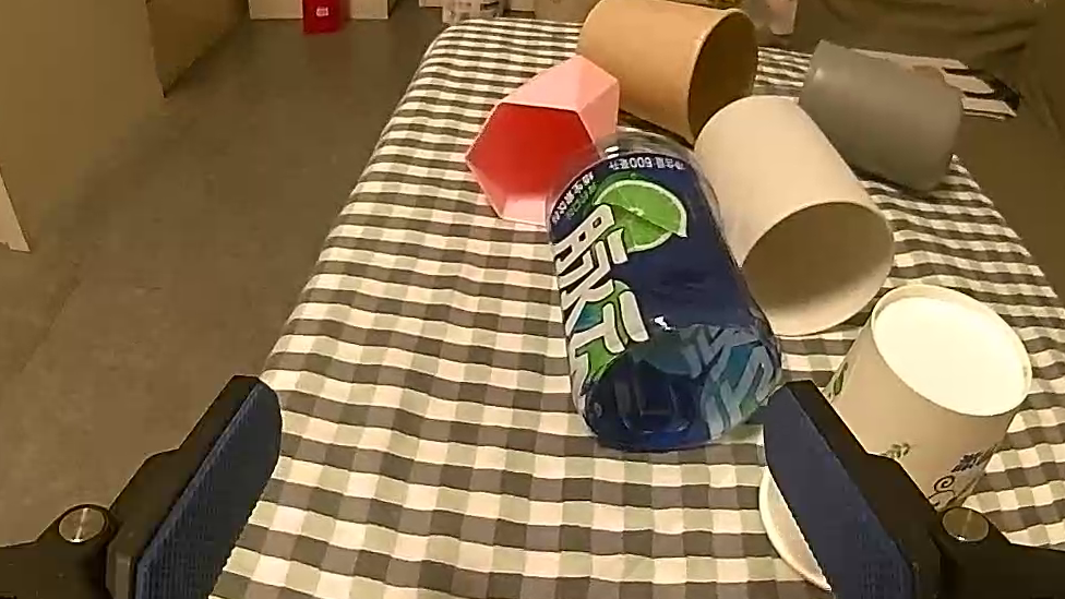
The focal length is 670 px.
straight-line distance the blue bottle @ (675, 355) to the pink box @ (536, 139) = 14.2 cm
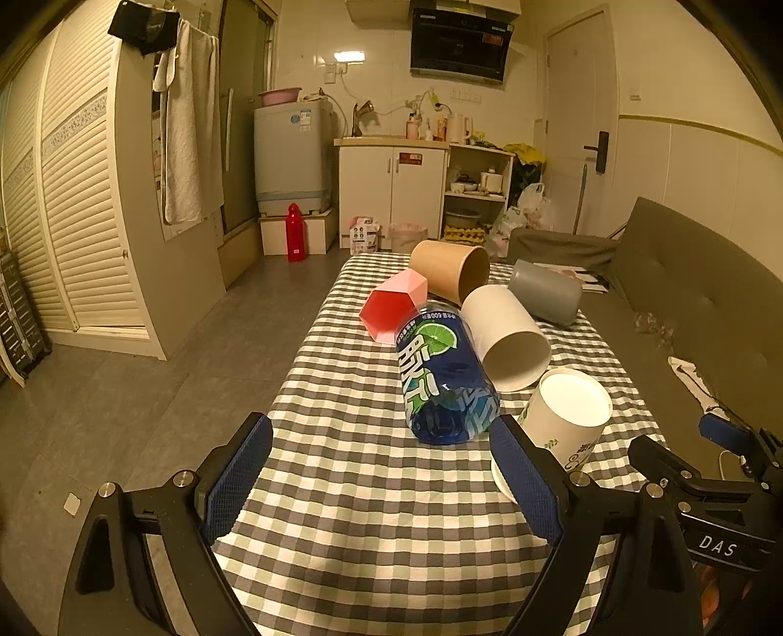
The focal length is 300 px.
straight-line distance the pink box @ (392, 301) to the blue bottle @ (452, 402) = 14.2 cm
